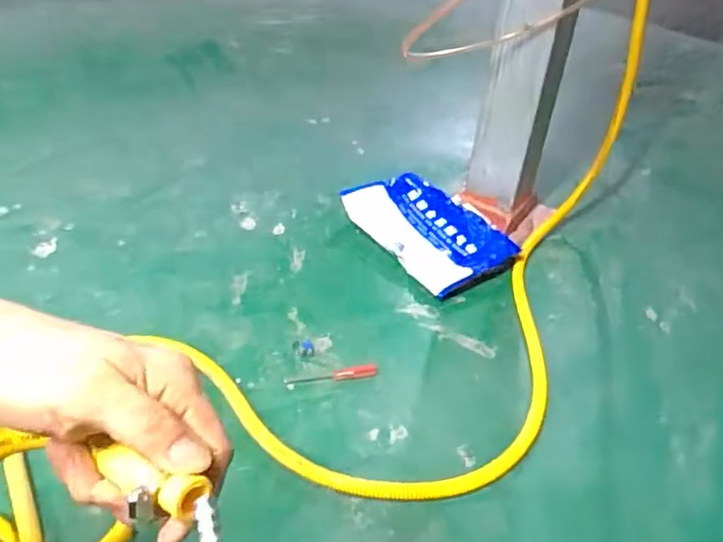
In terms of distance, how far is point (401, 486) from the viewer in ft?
2.310

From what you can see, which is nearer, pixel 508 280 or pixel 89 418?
pixel 89 418

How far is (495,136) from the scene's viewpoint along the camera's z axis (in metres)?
1.078

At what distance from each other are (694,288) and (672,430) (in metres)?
0.350

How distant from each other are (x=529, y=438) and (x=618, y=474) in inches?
4.43

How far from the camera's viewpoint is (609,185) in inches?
52.26

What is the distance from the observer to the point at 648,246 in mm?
1149

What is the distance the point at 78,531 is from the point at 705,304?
97.2 centimetres

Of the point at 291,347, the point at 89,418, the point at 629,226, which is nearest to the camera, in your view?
the point at 89,418

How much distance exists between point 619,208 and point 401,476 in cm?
82.2

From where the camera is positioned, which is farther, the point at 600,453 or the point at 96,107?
the point at 96,107

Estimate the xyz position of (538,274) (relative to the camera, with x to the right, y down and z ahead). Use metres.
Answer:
(0.305, 0.006, 1.054)

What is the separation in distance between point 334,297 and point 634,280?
0.538 metres

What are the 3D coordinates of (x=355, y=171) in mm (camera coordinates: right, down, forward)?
(-13, -220, 1370)

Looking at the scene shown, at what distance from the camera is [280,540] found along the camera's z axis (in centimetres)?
64.0

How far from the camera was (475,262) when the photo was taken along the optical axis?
1015mm

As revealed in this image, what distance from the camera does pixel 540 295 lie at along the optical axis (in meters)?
1.017

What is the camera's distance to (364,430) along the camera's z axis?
773 millimetres

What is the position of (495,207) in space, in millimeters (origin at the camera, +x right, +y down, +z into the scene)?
(244, -116, 1117)

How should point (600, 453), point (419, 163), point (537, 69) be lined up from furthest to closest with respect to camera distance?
1. point (419, 163)
2. point (537, 69)
3. point (600, 453)

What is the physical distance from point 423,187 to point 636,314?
43.7 cm

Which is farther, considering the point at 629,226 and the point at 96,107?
the point at 96,107

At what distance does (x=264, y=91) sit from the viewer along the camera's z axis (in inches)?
61.73
